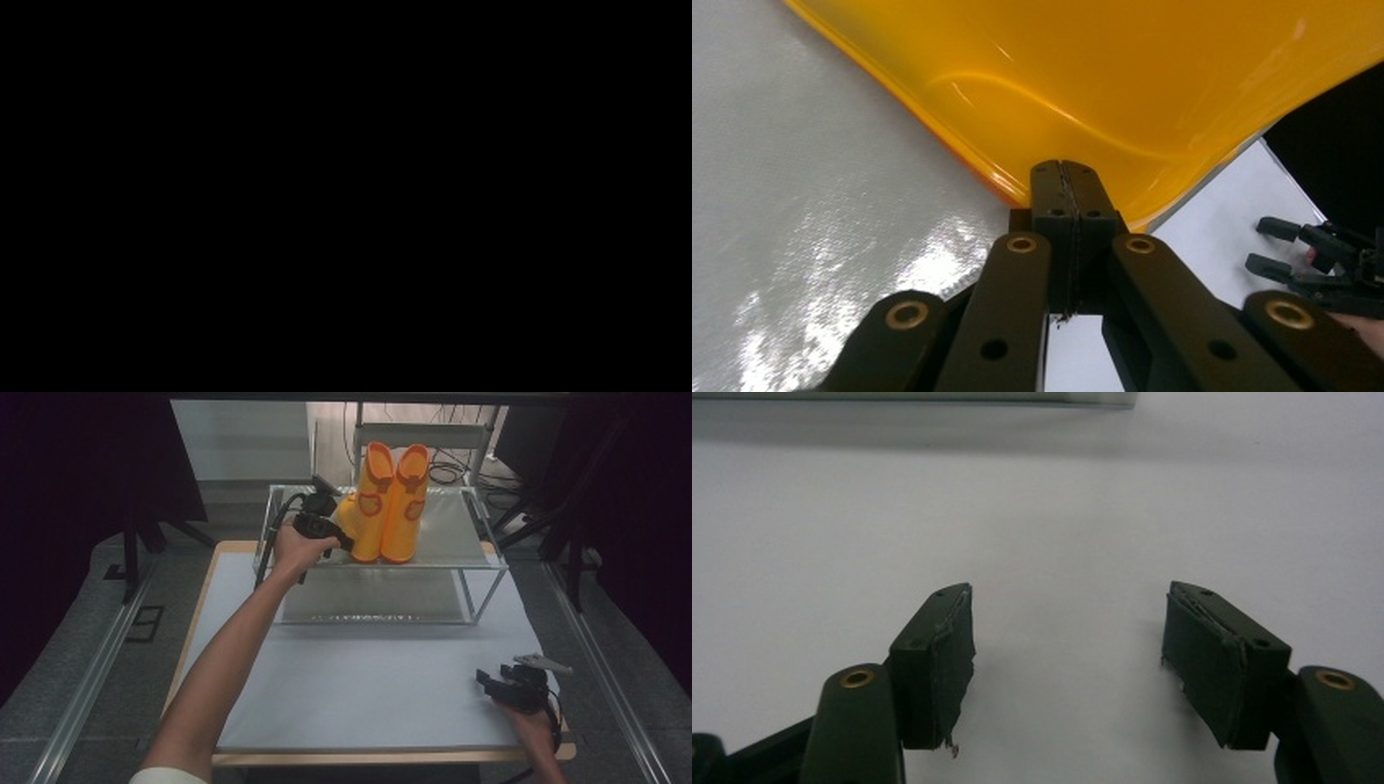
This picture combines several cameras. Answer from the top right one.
Prompt: Do you think the spot at pixel column 832, row 174 or the spot at pixel column 1358, row 296 is closer to the camera?
Response: It looks like the spot at pixel column 832, row 174 is nearer.

Prompt: Which one is closer up, the spot at pixel column 795, row 137 or the spot at pixel column 769, row 340?
Response: The spot at pixel column 769, row 340.

Prompt: Estimate the camera's range to the spot at pixel column 1042, row 273.
Response: That's 6.9 cm.

Prompt: what depth is the spot at pixel column 942, row 201 at
Response: It's about 30.8 cm away.

